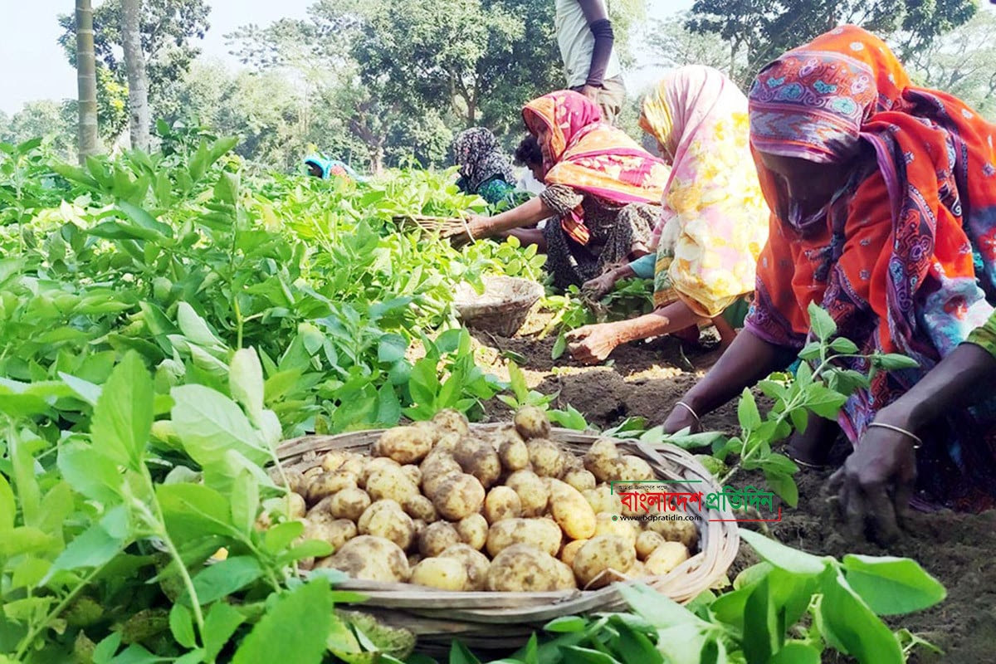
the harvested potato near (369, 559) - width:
0.05 meters
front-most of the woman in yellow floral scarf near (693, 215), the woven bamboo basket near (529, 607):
The woven bamboo basket
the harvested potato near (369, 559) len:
0.11 meters
